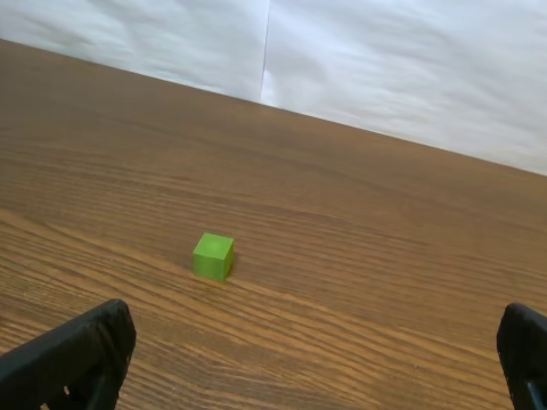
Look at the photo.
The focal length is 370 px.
The green cube at <212, 255> less wide than 0.077m? (Y/N) Y
Where along the depth axis is the green cube at <212, 255>, counting from the camera? 0.305m
